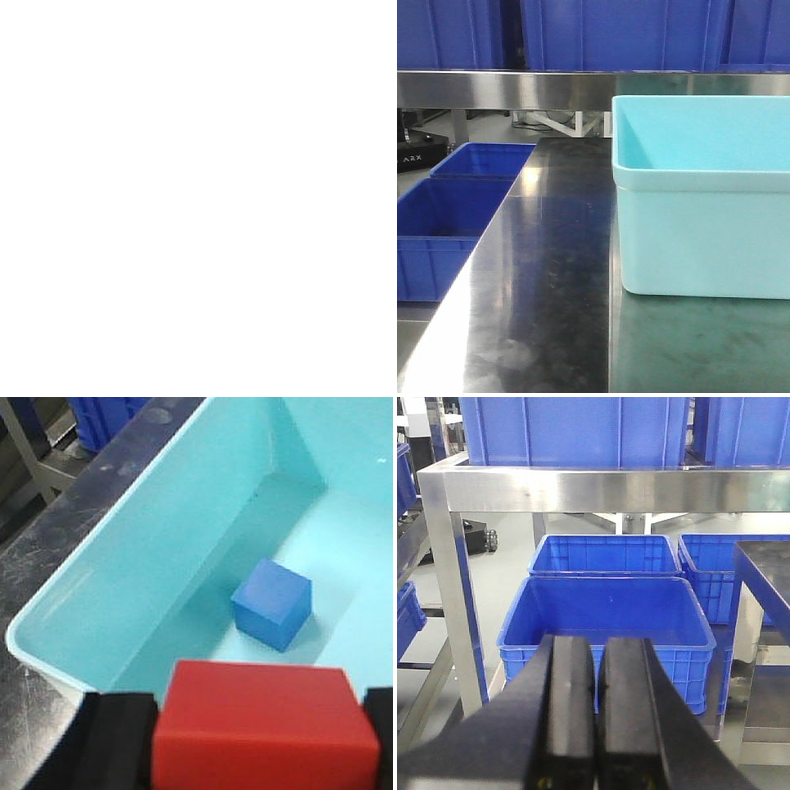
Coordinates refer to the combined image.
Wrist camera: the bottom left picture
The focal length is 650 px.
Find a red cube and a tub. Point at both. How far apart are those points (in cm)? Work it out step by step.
Red cube: pixel (264, 743), depth ~ 9.5 cm
Tub: pixel (141, 526), depth ~ 35.3 cm
Difference in the image plane ~ 7.7 cm
Depth difference = 35.3 - 9.5 = 25.8 cm
Distance = sqrt(difference in the image plane**2 + depth difference**2) = sqrt(7.7**2 + 25.8**2) = 26.9 cm
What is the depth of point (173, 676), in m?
0.117
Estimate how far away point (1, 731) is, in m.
0.370
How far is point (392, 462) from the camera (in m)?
0.410
